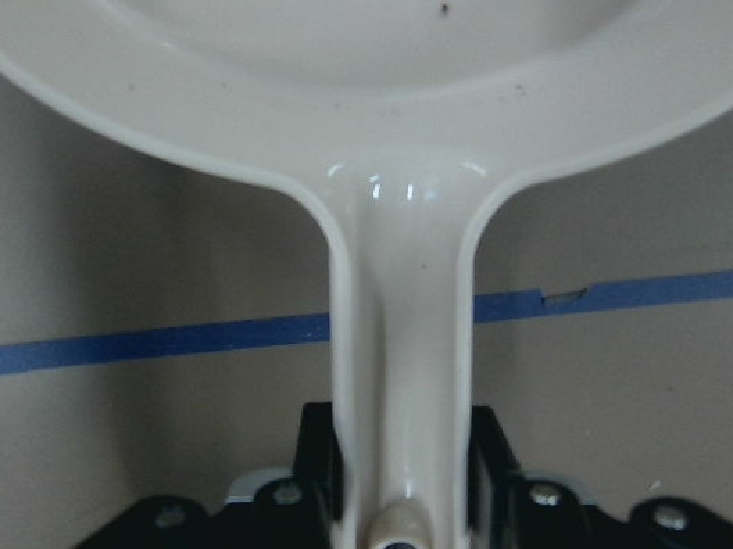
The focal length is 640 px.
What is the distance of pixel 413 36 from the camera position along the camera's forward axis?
171 millimetres

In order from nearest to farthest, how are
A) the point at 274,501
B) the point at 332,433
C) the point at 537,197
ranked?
1. the point at 274,501
2. the point at 332,433
3. the point at 537,197

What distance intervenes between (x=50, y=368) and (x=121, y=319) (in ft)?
0.091

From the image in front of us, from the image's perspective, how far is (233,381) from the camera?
8.23 inches

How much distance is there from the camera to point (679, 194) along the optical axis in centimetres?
20.8

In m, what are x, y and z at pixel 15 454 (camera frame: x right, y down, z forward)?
(-0.116, 0.059, 0.209)

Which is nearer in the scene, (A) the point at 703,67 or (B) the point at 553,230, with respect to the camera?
(A) the point at 703,67

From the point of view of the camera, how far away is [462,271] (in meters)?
0.146

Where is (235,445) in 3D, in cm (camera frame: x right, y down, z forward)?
(-4.4, 5.7, 21.4)

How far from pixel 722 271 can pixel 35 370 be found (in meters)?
0.226

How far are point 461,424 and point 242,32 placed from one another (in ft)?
0.375

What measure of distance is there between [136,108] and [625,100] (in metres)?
0.115

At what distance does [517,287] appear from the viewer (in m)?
0.211

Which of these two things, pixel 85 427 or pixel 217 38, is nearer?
pixel 217 38

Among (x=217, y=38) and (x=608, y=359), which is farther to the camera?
(x=608, y=359)

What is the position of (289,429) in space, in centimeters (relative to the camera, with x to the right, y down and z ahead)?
(-2.6, 5.2, 21.5)

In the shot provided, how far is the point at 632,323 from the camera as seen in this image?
0.710 feet

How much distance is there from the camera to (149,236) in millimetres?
196

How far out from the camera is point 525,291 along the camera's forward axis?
0.211 meters

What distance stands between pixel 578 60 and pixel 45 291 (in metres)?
0.169

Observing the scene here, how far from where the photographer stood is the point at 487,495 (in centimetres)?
12.0

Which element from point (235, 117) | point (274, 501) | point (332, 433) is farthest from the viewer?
point (235, 117)
